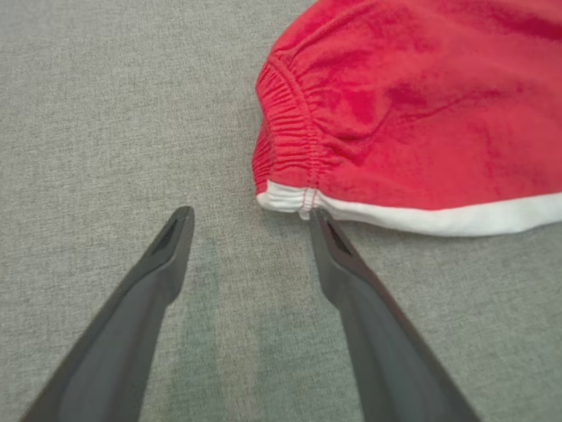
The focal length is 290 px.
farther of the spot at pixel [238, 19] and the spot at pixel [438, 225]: the spot at pixel [238, 19]
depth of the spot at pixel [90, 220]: 12.5 centimetres
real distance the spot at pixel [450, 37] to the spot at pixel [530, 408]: 16.0 centimetres
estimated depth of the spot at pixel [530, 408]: 12.9 centimetres
